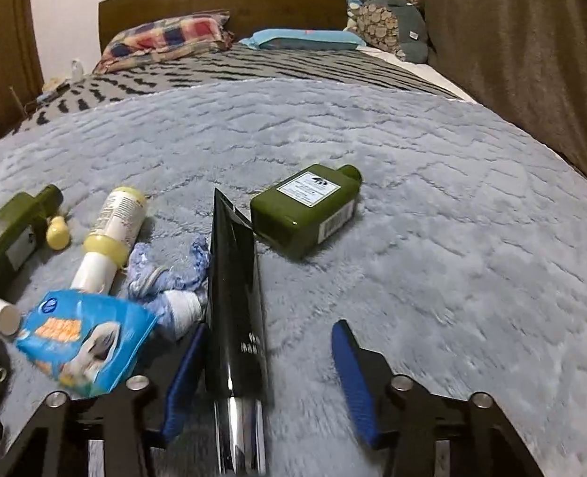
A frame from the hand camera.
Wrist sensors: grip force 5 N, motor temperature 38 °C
Which object has the greater depth, the blue snack packet at column 89, row 343 or the green labelled flask at column 305, row 209?
Answer: the green labelled flask
I'd like the distance from the camera to the grey fuzzy blanket at column 432, row 239. [millimetres]
Answer: 183 millimetres
Is the spot at pixel column 199, row 470 farther from the camera than the spot at column 108, row 239, or is it the other way around?
Answer: the spot at column 108, row 239
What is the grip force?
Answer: The grip force is 5 N.
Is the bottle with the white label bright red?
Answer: No, it's dark green.
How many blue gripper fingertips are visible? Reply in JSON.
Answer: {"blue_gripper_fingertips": 2}
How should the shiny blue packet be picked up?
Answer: Pinch it gently by an edge so that it doesn't tear or burst.
